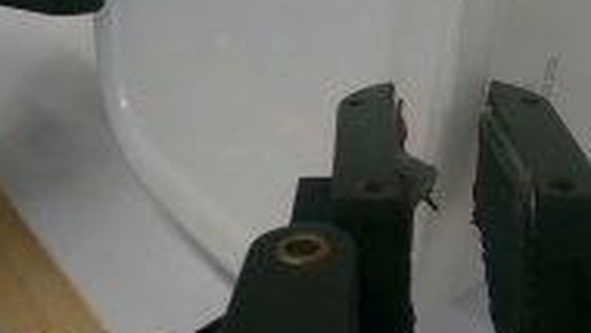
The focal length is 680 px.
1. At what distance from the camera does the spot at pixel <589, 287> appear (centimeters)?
7.0 centimeters from the camera.
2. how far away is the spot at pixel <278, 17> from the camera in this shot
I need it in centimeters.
That's 14.5 centimeters.
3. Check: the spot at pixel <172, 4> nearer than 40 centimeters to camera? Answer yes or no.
yes
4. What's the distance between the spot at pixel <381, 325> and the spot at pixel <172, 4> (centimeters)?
I get 12.8 centimeters.
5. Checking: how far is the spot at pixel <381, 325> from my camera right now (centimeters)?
Roughly 7.4 centimeters from the viewpoint.
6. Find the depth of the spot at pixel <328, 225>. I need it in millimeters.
About 72 millimeters from the camera.
